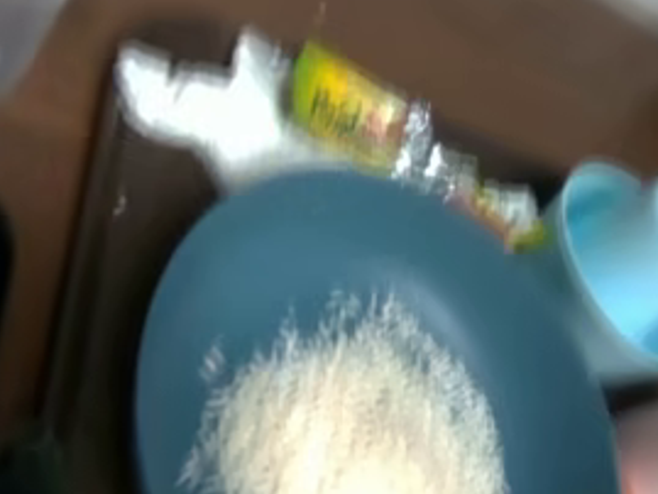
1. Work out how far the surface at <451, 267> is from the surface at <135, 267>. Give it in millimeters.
128 mm
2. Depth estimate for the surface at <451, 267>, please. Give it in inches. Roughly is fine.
13 in
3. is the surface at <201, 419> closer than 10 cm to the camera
no
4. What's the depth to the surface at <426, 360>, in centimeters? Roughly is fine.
34 cm
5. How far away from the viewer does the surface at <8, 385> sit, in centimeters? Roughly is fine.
26 cm
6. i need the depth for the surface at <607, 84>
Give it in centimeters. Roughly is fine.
61 cm
